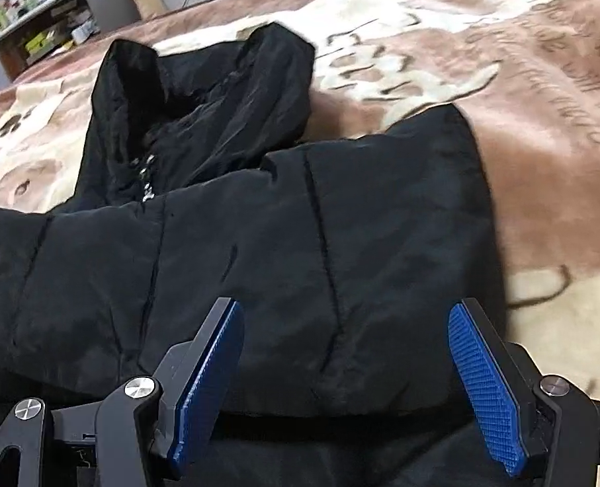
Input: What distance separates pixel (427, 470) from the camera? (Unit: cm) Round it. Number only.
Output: 16
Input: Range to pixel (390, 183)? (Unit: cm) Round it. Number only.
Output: 22
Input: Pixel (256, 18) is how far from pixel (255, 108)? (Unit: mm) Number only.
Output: 544
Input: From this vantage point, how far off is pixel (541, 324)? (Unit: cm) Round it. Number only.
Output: 20
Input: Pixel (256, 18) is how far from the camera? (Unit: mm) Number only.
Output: 737
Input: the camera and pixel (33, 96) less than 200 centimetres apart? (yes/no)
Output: yes
